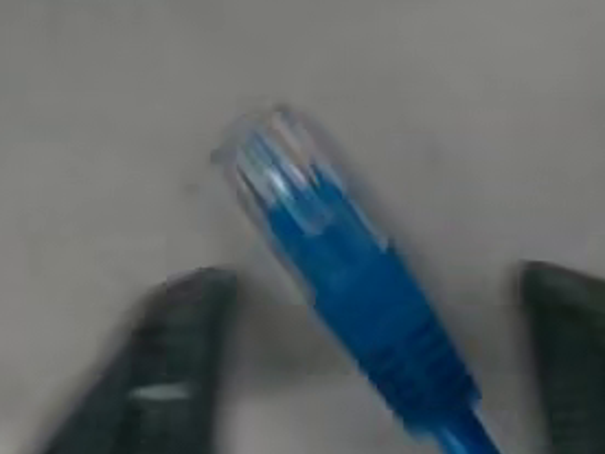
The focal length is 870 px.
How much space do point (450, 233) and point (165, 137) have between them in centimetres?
3.5

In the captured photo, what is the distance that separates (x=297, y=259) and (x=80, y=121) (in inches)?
1.16

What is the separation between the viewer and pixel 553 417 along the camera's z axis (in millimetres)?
87

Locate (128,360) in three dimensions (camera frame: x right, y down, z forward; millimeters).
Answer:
(-16, 12, 78)

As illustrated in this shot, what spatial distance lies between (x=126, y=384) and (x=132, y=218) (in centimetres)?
3.0

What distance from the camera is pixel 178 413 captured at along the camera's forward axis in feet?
0.242

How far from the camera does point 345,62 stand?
100mm

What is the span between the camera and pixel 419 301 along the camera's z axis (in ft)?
0.331

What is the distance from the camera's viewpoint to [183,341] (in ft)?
0.264

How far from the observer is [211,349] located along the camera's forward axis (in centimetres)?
8.2

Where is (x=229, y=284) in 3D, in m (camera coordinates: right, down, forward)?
(-0.008, 0.006, 0.092)

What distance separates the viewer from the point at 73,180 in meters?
0.099

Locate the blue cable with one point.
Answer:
[364,277]

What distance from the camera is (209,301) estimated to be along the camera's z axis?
3.28 inches
